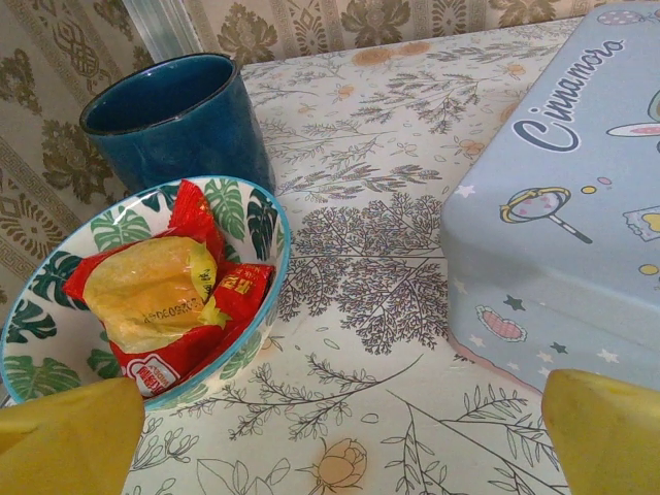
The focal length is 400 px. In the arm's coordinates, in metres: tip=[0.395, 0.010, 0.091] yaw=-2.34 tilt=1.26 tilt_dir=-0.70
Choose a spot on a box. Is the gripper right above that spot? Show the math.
Box: pixel (551, 222)
Going straight down, the gripper lands at: (380, 487)
Gap right in the image ≈ 0.063 m
Gap up in the image ≈ 0.043 m
Image right, in the arm's axes = (cos(yaw), sin(yaw)) = (cos(-2.34), sin(-2.34)) = (-0.696, -0.718)
Image up, in the arm's axes = (-sin(yaw), cos(yaw)) = (0.718, -0.696)
Move = gap right · image right + gap up · image up = 0.063 · (-0.696, -0.718) + 0.043 · (0.718, -0.696) = (-0.013, -0.075) m
Target = tip + move = (0.395, 0.010) + (-0.013, -0.075) = (0.382, -0.065) m
Distance to move = √((-0.013)² + (-0.075)²) = 0.076 m
Lined up (within 0.02 m)? 0.076 ≥ 0.02, so no
